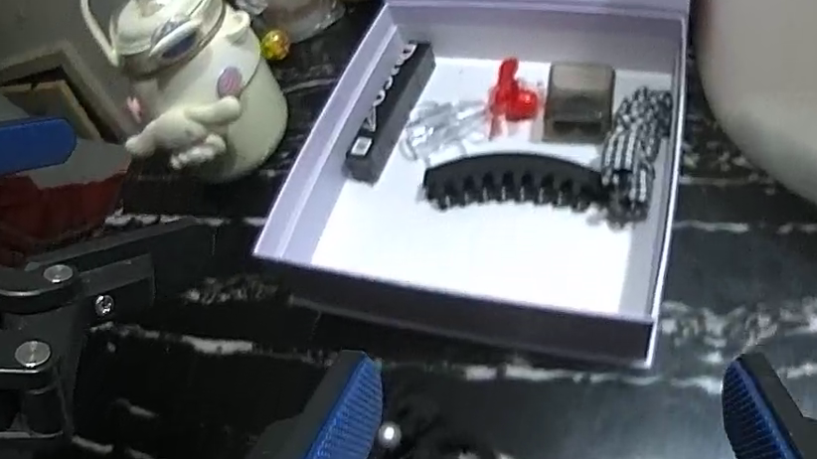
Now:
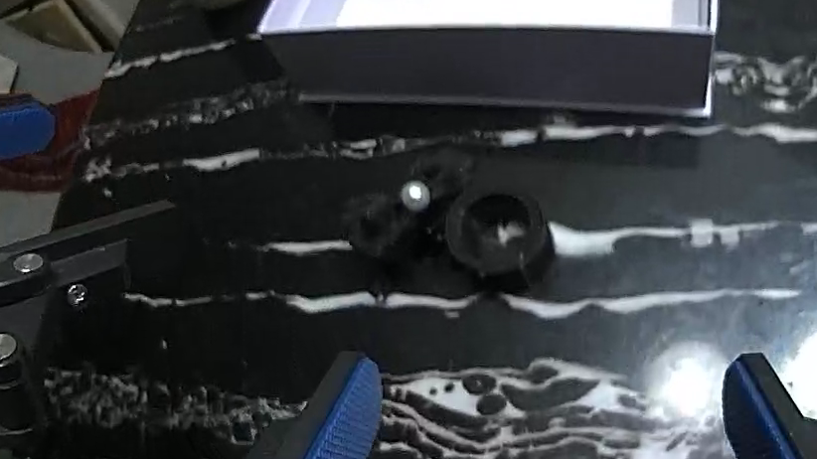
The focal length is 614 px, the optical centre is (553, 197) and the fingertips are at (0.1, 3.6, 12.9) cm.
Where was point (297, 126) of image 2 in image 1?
[287, 328]
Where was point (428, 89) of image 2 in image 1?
[404, 317]
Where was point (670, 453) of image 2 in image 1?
out of view
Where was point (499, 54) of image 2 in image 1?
[467, 312]
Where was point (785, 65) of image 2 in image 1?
[727, 316]
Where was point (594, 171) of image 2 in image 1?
[544, 409]
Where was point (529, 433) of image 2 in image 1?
out of view
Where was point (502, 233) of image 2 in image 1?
out of view
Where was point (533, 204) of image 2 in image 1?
[487, 451]
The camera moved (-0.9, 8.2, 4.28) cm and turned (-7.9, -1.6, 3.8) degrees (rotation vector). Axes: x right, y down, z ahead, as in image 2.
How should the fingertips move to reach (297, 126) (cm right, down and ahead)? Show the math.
In image 1: (287, 328)
Lens distortion: too large to triangulate
Depth ≈ 32.1 cm
Right of the camera ≈ -14.3 cm
Down from the camera ≈ -4.0 cm
Offset = (right, down, depth) − fingertips = (-14.3, -4.0, 32.1) − (0.1, 3.6, 12.9) = (-14.4, -7.6, 19.2) cm
Between the fingers? no
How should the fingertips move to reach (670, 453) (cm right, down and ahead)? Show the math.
In image 1: out of view, so can't triangulate
Depth ≈ 22.1 cm
Right of the camera ≈ 4.5 cm
Down from the camera ≈ 10.0 cm
Offset = (right, down, depth) − fingertips = (4.5, 10.0, 22.1) − (0.1, 3.6, 12.9) = (4.4, 6.4, 9.2) cm
Between the fingers? no
